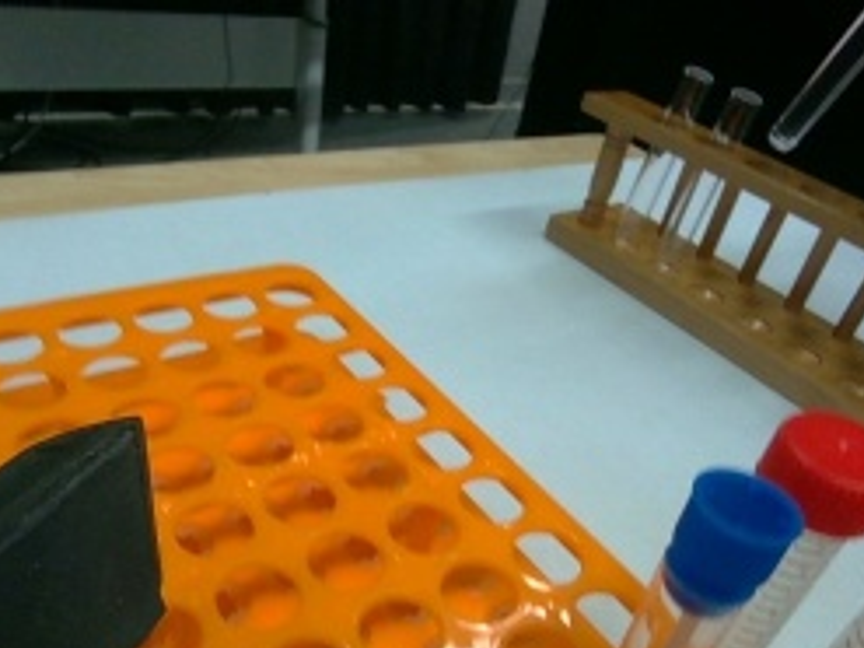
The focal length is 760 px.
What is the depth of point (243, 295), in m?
0.26
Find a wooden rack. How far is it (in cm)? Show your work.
Pixel: (806, 355)
Endpoints: (749, 369), (832, 192)
Size in pixels = sqrt((832 - 749)**2 + (369 - 192)**2) = 195 px
True size ~ 8.8 cm
Depth = focal length * true size / size in pixels = 760 * 8.8 / 195 = 34.3 cm
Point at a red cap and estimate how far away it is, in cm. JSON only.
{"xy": [830, 464], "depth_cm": 11.9}
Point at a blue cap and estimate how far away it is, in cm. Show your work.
Pixel: (739, 527)
Endpoints: (705, 611), (758, 478)
Size in pixels = sqrt((758 - 705)**2 + (611 - 478)**2) = 143 px
True size ~ 2.2 cm
Depth = focal length * true size / size in pixels = 760 * 2.2 / 143 = 11.7 cm
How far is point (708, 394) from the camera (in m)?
0.35
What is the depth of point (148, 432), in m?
0.20
